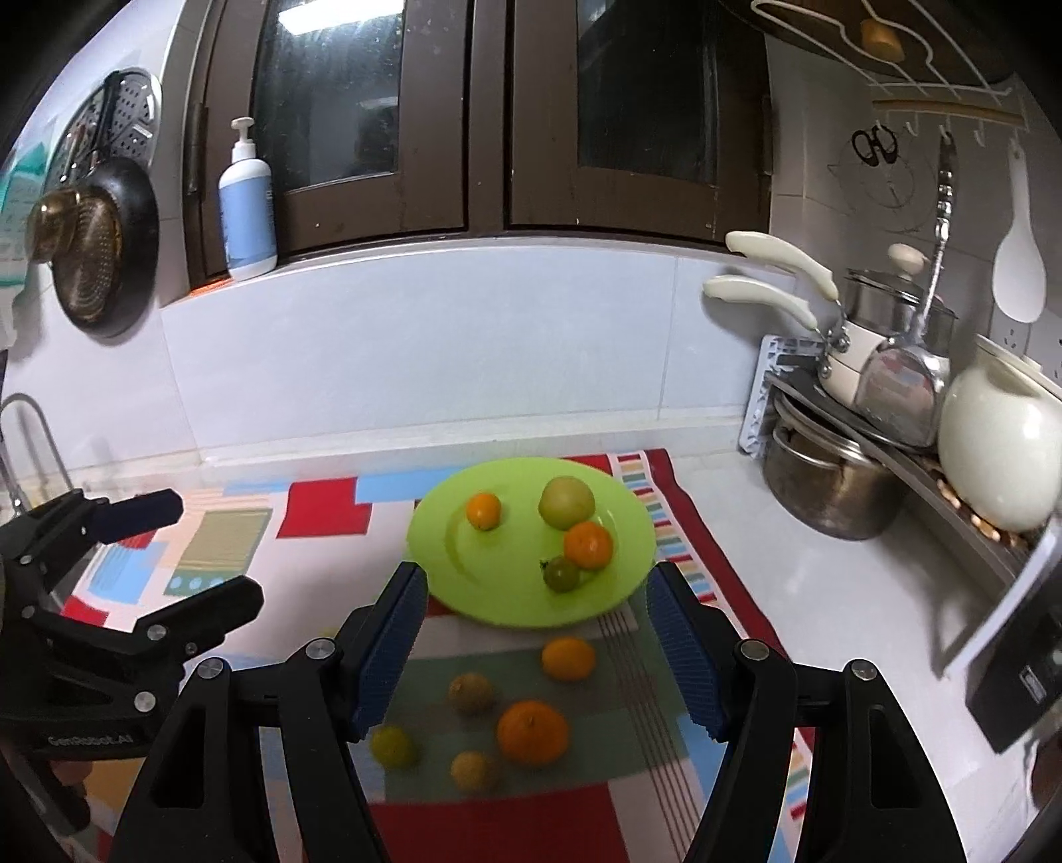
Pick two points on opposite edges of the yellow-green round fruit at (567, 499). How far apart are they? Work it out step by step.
Real size ≈ 5.0 cm
Edges: (540, 513), (590, 489)
Size in the image = √((590 − 540)² + (513 − 489)²) = 55 px
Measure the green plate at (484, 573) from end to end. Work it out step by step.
Real size ≈ 21.5 cm
Edges: (407, 542), (654, 542)
Size in the image = 654 − 407 = 247 px
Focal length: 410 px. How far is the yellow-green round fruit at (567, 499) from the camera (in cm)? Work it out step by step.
Depth = focal length × real size / size in the image = 410 × 5.0 / 55 = 37.3 cm
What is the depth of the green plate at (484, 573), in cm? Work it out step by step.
Depth = focal length × real size / size in the image = 410 × 21.5 / 247 = 35.7 cm
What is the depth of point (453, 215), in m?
0.385
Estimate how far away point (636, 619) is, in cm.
29.3
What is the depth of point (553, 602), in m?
0.298
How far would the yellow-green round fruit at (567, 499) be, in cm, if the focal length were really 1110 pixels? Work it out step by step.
Depth = focal length × real size / size in the image = 1110 × 5.0 / 55 = 100.9 cm
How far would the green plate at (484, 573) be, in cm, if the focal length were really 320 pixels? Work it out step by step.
Depth = focal length × real size / size in the image = 320 × 21.5 / 247 = 27.9 cm
